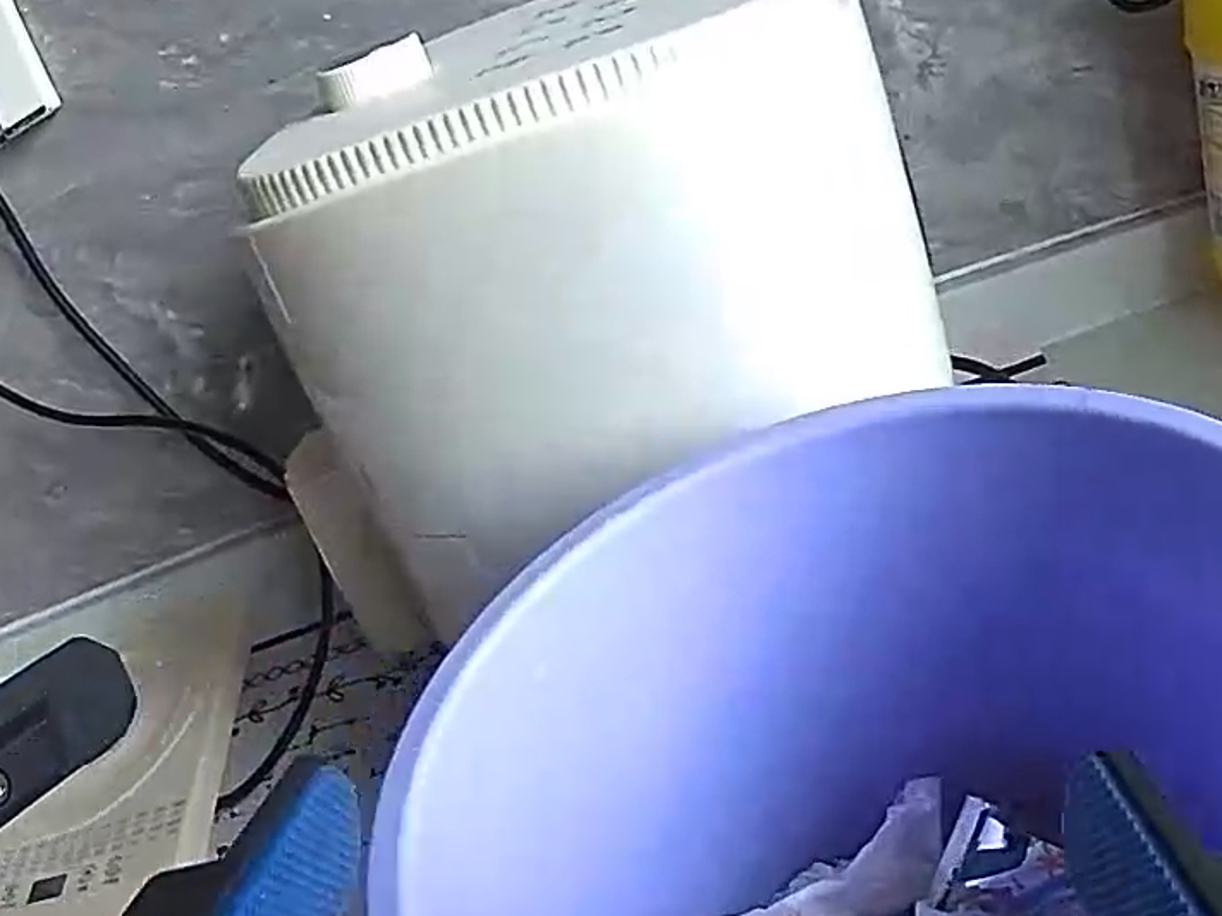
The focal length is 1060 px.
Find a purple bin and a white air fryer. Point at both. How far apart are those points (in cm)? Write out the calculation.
Purple bin: at (968, 585), depth ≈ 25.7 cm
White air fryer: at (586, 236), depth ≈ 25.7 cm
Difference across the image ≈ 12.8 cm
Depth difference = 25.7 - 25.7 = 0.0 cm
Total distance = √(difference across the image² + depth difference²) = √(12.8² + 0.0²) = 12.8 cm
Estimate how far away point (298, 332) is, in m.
0.291
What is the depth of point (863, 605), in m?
0.265
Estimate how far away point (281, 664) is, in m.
0.523
